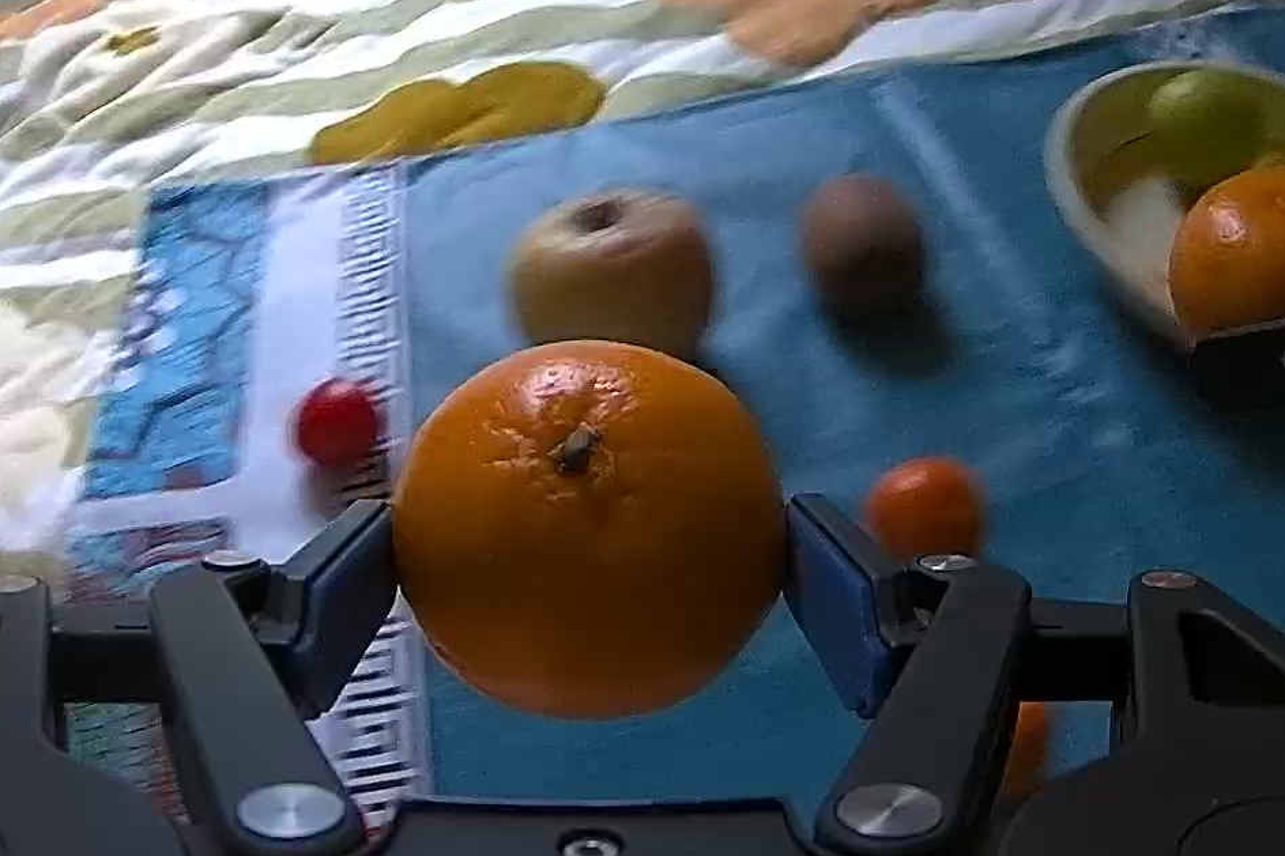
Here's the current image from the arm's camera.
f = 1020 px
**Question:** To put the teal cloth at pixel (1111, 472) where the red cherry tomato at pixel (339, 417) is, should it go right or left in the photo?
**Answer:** left

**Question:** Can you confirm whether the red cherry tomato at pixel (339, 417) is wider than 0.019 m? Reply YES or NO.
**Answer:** YES

